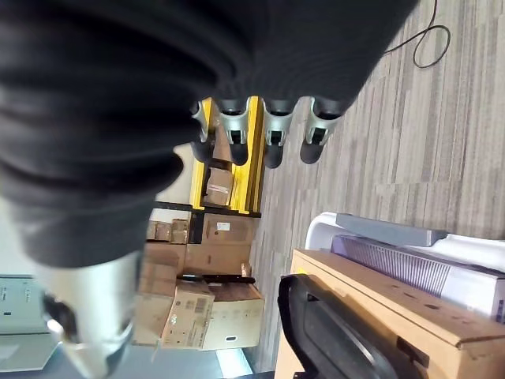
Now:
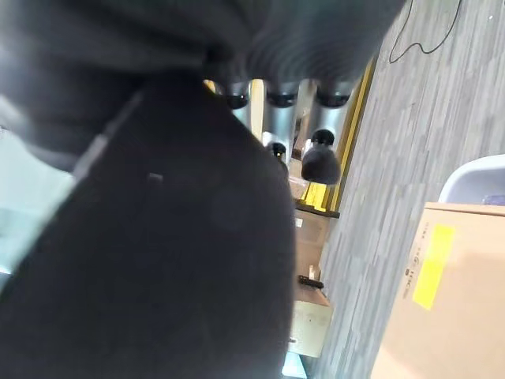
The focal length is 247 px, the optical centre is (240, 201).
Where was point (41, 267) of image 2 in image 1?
on the gripper
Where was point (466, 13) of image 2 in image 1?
hidden
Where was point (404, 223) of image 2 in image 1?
[307, 223]
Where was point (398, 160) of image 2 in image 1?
[299, 170]
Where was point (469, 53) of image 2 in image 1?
hidden
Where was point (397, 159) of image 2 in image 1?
[297, 169]
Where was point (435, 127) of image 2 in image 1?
hidden
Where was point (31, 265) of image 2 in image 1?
on the gripper
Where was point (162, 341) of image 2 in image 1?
out of view
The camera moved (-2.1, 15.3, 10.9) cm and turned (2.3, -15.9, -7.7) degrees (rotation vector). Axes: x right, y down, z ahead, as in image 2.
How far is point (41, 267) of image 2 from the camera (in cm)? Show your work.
Same point in image 1: it moves with the camera, so can't triangulate
Depth ~ 4.8 cm
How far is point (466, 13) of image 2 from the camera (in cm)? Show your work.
Same point in image 1: hidden, so can't triangulate
Depth ~ 103.6 cm
